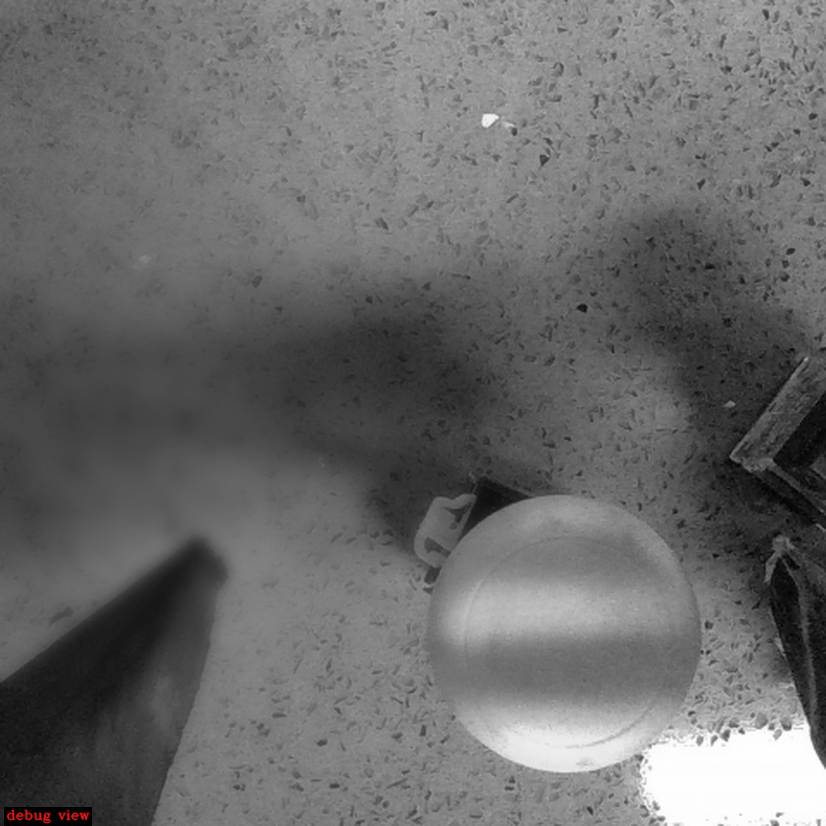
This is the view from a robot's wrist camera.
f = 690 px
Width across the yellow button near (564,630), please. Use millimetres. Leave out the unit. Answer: 38
